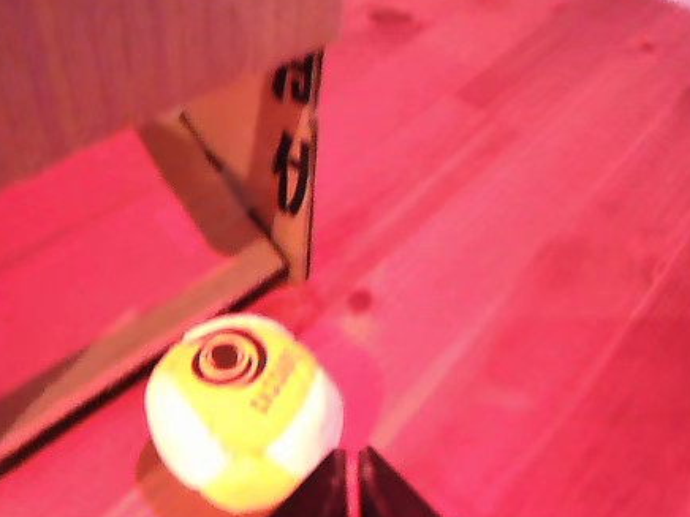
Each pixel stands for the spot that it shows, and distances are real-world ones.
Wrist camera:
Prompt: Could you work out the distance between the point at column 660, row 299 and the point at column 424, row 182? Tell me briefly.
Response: approx 114 mm

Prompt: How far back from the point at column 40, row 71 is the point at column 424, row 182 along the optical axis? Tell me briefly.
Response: About 185 mm further away.

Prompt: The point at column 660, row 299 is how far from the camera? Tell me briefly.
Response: Its depth is about 300 mm.

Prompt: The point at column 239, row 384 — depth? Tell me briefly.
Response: About 193 mm.

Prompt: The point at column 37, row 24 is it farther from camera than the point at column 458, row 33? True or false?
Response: False.

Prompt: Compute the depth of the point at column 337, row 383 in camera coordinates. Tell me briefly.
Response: I'd say 254 mm.

